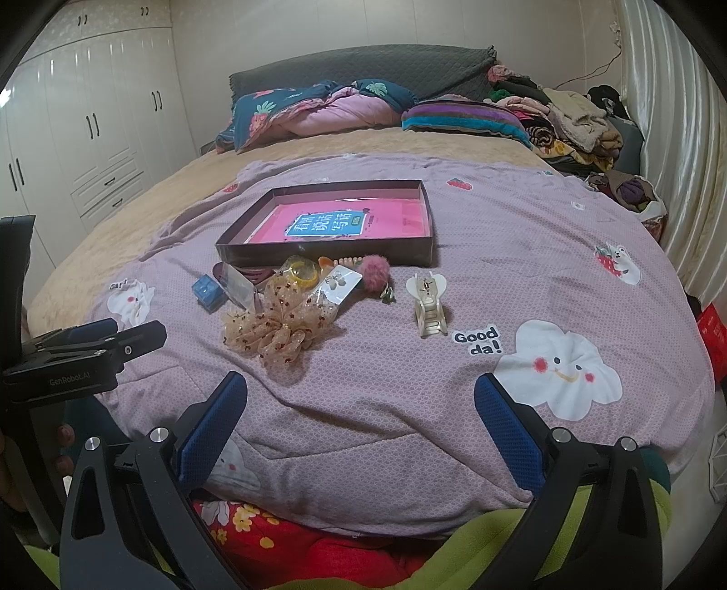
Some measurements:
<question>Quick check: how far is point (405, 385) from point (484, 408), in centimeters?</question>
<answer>12</answer>
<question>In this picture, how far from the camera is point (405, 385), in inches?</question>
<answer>9</answer>
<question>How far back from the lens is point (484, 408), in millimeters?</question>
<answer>103</answer>
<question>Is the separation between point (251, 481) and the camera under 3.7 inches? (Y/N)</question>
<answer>N</answer>
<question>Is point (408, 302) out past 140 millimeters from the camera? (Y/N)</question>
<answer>Y</answer>
